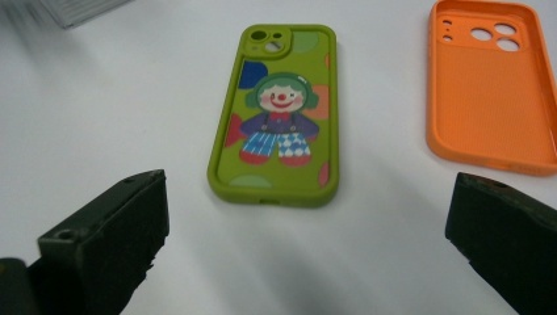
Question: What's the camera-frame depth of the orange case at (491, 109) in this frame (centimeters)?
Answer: about 18.6 centimeters

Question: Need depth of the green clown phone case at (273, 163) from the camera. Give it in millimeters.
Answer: about 167 millimeters

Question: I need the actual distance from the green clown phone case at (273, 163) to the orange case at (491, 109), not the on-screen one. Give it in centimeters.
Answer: about 14.8 centimeters

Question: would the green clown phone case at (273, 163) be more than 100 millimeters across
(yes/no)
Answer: no

